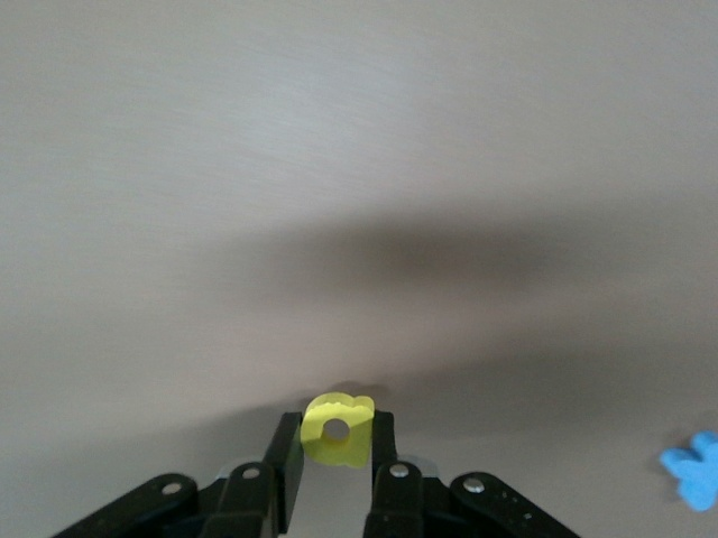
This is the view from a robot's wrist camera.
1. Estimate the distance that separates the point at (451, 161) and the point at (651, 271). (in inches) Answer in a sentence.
From the point at (451, 161) to the point at (651, 271) it is 3.3 in.
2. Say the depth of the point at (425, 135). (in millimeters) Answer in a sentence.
In this image, the depth of the point at (425, 135) is roughly 149 mm.
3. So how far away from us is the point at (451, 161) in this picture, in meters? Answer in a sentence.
Measured from the camera, the point at (451, 161) is 0.151 m away.
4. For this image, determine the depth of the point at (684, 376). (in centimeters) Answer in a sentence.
Measured from the camera, the point at (684, 376) is 16.4 cm away.
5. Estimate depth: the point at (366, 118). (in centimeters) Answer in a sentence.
In this image, the depth of the point at (366, 118) is roughly 14.9 cm.
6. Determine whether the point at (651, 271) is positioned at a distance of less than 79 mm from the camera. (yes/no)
no
